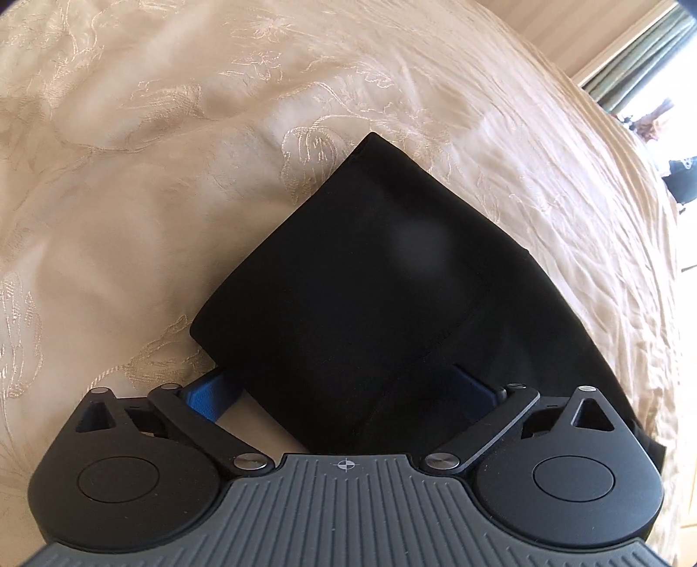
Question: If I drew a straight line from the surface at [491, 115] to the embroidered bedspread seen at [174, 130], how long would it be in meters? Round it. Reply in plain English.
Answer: Around 0.35 m.

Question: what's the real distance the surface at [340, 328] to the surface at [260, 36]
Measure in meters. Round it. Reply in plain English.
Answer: Just about 0.23 m.

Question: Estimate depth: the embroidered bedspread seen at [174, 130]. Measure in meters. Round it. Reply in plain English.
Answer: It's roughly 0.14 m from the lens.

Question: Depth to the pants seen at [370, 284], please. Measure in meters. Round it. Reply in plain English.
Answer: That's 0.16 m.

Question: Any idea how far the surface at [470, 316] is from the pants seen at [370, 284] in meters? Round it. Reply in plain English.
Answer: Around 0.06 m.

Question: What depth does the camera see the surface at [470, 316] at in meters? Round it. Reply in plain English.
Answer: Roughly 0.17 m.

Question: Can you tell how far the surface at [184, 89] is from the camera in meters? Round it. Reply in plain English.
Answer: Close to 0.15 m.

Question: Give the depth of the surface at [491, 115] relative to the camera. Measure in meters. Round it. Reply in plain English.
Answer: 0.32 m.

